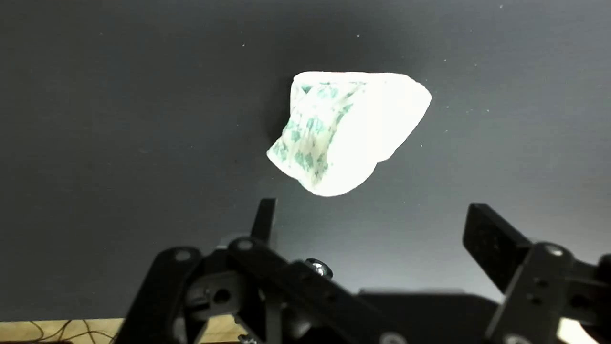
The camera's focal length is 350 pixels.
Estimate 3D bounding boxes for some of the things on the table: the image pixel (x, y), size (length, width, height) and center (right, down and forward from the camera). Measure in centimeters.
- white cloth: [340, 125], [17.4, 9.5, 11.1], [4.7, -4.4, 37.0] cm

